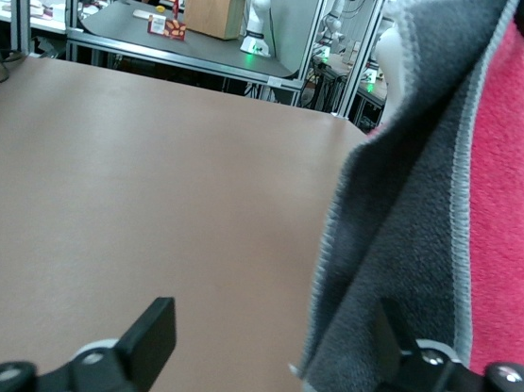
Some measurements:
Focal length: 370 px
Centering the claw on the towel near 418,176 means moving it 2.1 inches right and 2.5 inches up.
